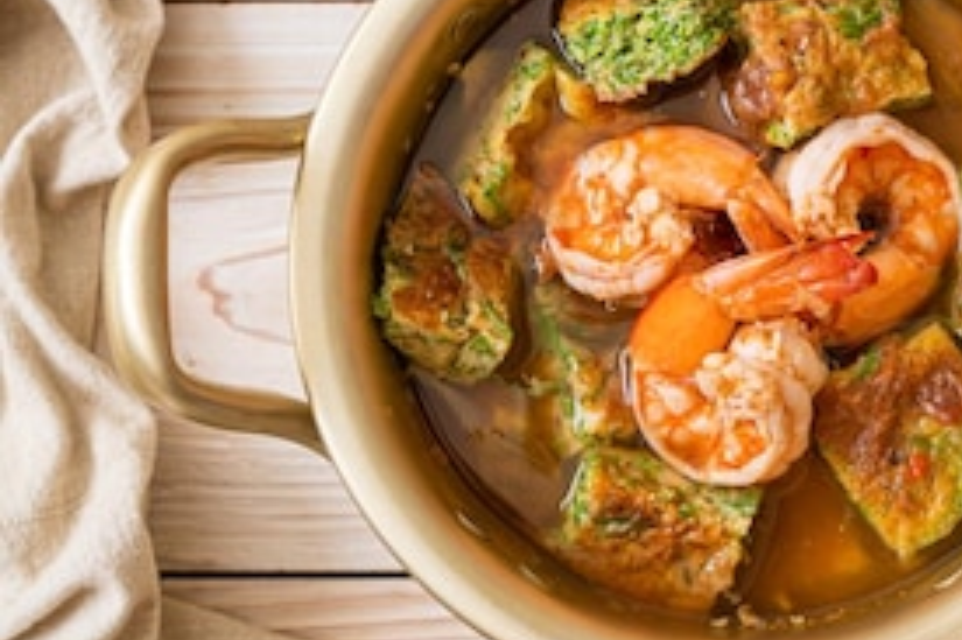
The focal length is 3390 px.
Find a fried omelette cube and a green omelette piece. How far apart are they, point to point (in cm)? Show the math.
Fried omelette cube: pixel (918, 438), depth ≈ 64.6 cm
Green omelette piece: pixel (446, 285), depth ≈ 64.0 cm
Difference in the image plane ≈ 9.4 cm
Depth difference = 64.6 − 64.0 = 0.6 cm
Distance = √(difference in the image plane² + depth difference²) = √(9.4² + 0.6²) = 9.4 cm
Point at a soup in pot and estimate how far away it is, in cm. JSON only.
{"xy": [746, 271], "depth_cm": 63.2}
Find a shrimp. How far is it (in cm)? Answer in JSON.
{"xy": [655, 208], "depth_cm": 63.7}
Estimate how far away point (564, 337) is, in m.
0.65
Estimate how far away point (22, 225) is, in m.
0.67
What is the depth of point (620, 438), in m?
0.65
